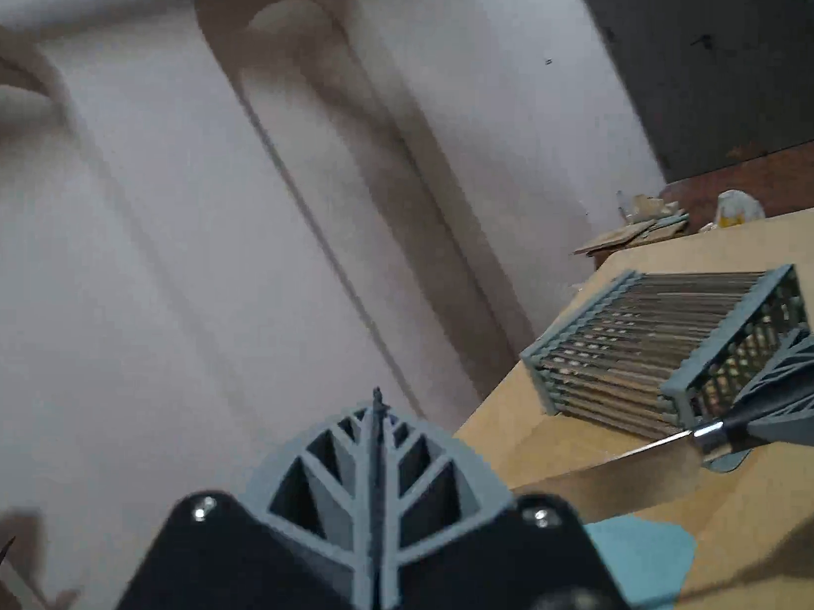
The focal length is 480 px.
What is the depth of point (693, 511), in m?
0.357
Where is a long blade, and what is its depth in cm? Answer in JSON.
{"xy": [644, 450], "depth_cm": 23.1}
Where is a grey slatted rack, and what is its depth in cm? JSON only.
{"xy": [666, 345], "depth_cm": 45.2}
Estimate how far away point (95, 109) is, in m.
1.325
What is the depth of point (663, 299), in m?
0.535
